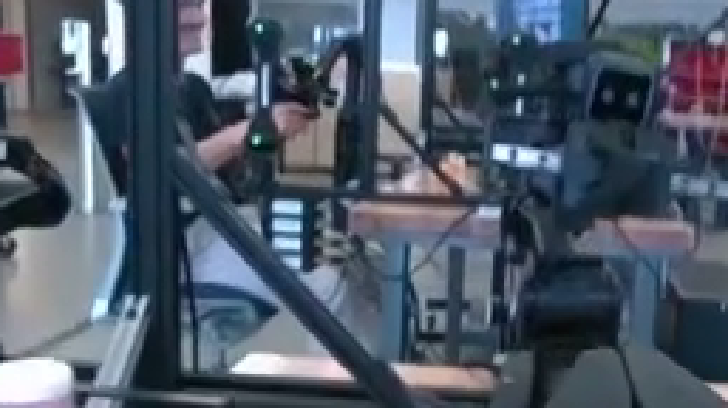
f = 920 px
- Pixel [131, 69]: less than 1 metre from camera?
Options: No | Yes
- Yes
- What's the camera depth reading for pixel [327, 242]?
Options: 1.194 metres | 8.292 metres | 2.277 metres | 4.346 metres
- 2.277 metres
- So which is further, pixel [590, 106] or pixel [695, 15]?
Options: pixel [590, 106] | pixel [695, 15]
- pixel [695, 15]
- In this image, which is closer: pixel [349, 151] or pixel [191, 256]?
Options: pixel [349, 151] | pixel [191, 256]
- pixel [191, 256]
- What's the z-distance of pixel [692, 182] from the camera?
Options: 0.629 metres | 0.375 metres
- 0.629 metres
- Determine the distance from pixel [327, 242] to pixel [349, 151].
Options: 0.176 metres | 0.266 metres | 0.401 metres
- 0.401 metres
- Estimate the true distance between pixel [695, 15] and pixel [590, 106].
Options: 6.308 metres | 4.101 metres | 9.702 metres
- 4.101 metres
